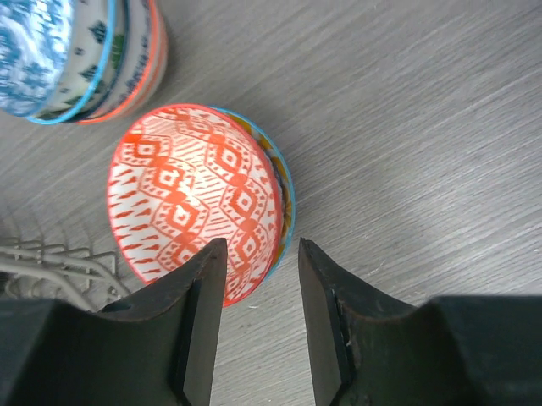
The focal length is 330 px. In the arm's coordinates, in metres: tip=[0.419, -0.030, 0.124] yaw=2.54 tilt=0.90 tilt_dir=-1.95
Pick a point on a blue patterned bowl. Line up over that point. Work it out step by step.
Blue patterned bowl: pixel (35, 25)
Where the gripper would land: (273, 241)
Offset right in the picture ≈ -0.175 m
Offset up in the picture ≈ 0.145 m
Picture right, in the arm's axes = (cos(yaw), sin(yaw)) = (cos(2.54), sin(2.54)) = (-0.824, 0.566)
Picture up, in the arm's axes = (-sin(yaw), cos(yaw)) = (-0.566, -0.824)
Move = offset right · picture right + offset up · picture up = -0.175 · (-0.824, 0.566) + 0.145 · (-0.566, -0.824) = (0.062, -0.219) m
Target = tip + move = (0.419, -0.030) + (0.062, -0.219) = (0.481, -0.249) m
Length of the move = √(0.062² + (-0.219)²) = 0.228 m
Lined up before the move (within 0.02 m)? 0.228 ≥ 0.02, so no
